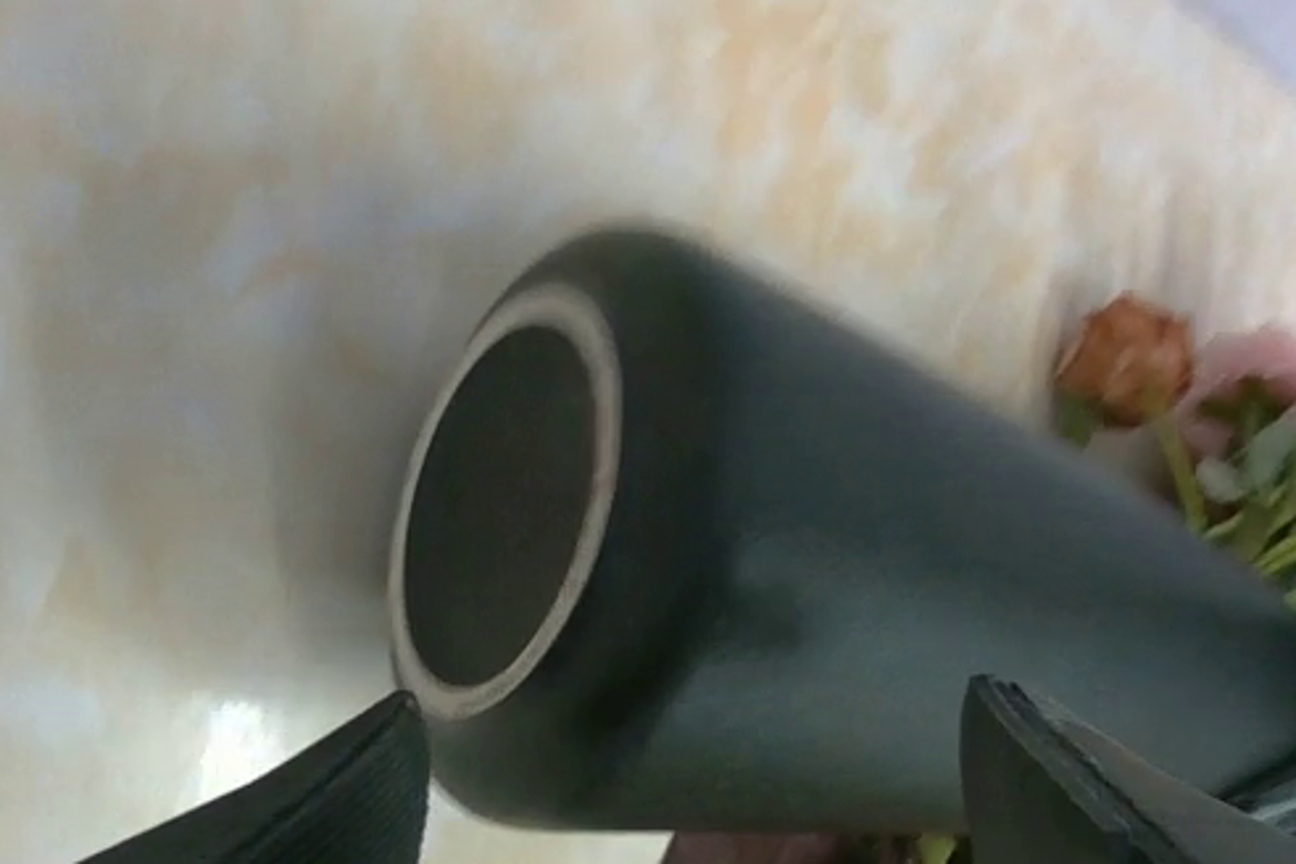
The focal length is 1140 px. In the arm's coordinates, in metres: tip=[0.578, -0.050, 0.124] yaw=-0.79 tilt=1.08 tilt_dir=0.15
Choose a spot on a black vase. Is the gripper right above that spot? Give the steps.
Black vase: pixel (741, 536)
Going straight down, the gripper lands at: (664, 703)
Gap right in the image ~ 0.006 m
Gap up in the image ~ 0.023 m
Image right, in the arm's axes = (cos(yaw), sin(yaw)) = (cos(-0.79), sin(-0.79)) = (0.704, -0.710)
Image up, in the arm's axes = (-sin(yaw), cos(yaw)) = (0.710, 0.704)
Move = gap right * image right + gap up * image up = 0.006 * (0.704, -0.710) + 0.023 * (0.710, 0.704) = (0.021, 0.012) m
Target = tip + move = (0.578, -0.050) + (0.021, 0.012) = (0.599, -0.038) m
Distance to move = sqrt(0.021**2 + 0.012**2) = 0.024 m
Lined up (within 0.02 m)? 0.024 >= 0.02, so no
